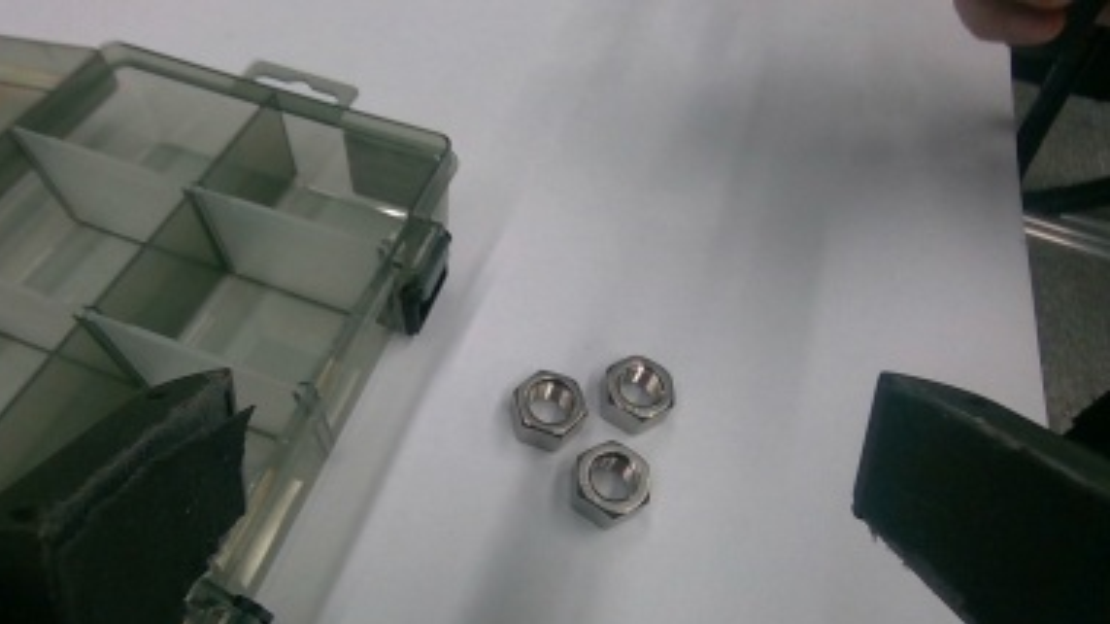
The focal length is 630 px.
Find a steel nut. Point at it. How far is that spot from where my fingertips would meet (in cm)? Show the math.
Where the fingertips would meet: pixel (546, 392), depth: about 11.4 cm
Steel nut: pixel (549, 406), depth: about 20.0 cm
Forward = object depth - fingertip depth = 20.0 - 11.4 = 8.6 cm
Right of the fingertips: about 0.8 cm
Down from the fingertips: about 1.0 cm
Distance = sqrt(forward^2 + right^2 + down^2) = sqrt(8.6^2 + 0.8^2 + 1.0^2) = 8.7 cm
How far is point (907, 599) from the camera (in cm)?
18.0
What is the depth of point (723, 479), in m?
0.19
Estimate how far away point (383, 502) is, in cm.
18.4
